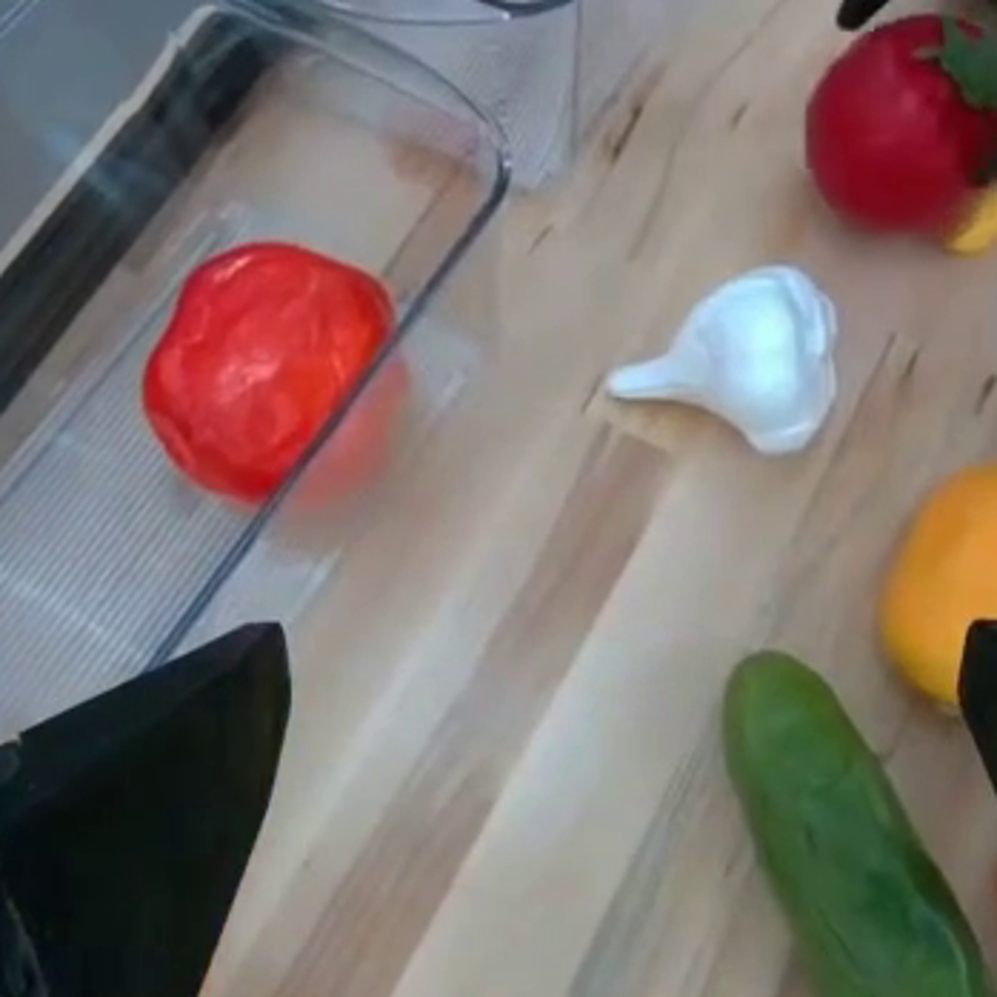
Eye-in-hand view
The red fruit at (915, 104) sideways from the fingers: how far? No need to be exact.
0.11 m right.
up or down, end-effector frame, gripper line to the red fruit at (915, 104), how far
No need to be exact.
0.08 m up.
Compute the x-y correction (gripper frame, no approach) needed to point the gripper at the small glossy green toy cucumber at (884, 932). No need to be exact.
0.08 m right, 0.13 m down.
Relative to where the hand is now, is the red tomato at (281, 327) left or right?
Left.
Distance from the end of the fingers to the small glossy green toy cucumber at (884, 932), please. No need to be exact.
Around 0.17 m.
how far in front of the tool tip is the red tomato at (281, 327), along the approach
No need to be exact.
Around 0.17 m.
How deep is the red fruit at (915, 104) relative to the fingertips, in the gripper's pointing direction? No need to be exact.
Around 0.21 m.
